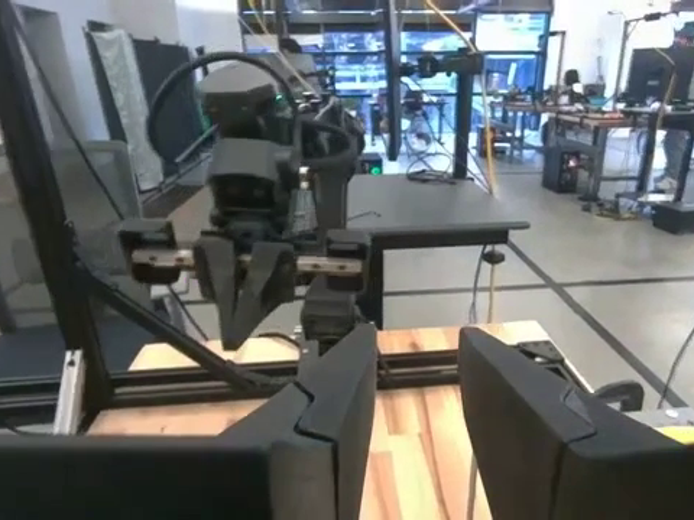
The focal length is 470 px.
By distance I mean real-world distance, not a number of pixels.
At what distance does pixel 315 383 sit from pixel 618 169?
5623 millimetres

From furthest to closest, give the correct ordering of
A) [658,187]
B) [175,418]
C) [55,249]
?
1. [658,187]
2. [175,418]
3. [55,249]

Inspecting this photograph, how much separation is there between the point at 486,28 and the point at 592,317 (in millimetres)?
4180

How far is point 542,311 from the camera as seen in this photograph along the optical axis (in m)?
2.738

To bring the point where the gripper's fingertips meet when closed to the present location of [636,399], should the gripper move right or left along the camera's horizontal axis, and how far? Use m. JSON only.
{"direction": "right", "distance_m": 0.407}

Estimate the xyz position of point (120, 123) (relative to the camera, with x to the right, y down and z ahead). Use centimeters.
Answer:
(-236.6, -143.5, 511.3)

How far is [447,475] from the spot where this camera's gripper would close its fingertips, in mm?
549

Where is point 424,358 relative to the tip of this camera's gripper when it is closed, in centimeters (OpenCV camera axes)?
(11.5, 15.1, 68.9)

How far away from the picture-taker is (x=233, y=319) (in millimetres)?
322

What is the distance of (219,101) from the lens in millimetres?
369

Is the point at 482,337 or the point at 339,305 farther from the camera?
the point at 339,305

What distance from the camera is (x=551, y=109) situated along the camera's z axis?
5140mm

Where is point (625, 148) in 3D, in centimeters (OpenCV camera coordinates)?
(302.8, -121.9, 487.7)

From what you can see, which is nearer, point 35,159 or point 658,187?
point 35,159

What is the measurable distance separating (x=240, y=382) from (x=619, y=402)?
0.568m

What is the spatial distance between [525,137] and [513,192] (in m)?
1.182

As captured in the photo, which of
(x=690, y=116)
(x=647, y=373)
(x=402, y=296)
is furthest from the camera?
(x=690, y=116)

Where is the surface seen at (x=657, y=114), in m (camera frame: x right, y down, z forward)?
(2.705, -1.268, 3.884)

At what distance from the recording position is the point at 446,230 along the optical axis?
1060mm

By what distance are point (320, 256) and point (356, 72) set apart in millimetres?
5202

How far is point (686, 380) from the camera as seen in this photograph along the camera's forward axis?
2.061m

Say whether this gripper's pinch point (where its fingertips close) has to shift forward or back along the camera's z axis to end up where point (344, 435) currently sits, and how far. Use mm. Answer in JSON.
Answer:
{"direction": "back", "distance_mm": 45}

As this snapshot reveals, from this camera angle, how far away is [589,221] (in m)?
4.222

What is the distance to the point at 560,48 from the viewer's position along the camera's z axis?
5227 millimetres

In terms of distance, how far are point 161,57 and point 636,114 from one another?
5.239 meters

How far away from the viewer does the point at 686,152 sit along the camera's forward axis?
13.457ft

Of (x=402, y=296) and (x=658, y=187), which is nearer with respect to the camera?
(x=402, y=296)
